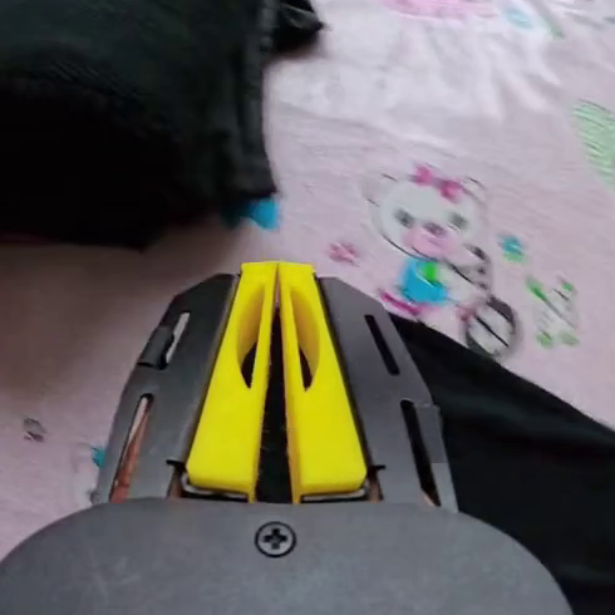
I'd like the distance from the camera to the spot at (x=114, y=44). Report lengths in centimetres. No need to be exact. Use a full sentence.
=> From the lens, the spot at (x=114, y=44) is about 14 cm away.
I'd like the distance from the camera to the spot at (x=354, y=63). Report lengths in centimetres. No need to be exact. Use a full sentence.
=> From the lens, the spot at (x=354, y=63) is about 35 cm away.
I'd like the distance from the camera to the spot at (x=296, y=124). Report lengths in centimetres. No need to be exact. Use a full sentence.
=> From the lens, the spot at (x=296, y=124) is about 33 cm away.
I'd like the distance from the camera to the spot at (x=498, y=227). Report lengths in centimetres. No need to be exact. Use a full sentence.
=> From the lens, the spot at (x=498, y=227) is about 33 cm away.
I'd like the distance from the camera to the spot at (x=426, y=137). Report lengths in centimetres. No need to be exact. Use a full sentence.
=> From the lens, the spot at (x=426, y=137) is about 34 cm away.
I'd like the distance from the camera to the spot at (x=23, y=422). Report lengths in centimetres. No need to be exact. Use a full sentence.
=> From the lens, the spot at (x=23, y=422) is about 26 cm away.
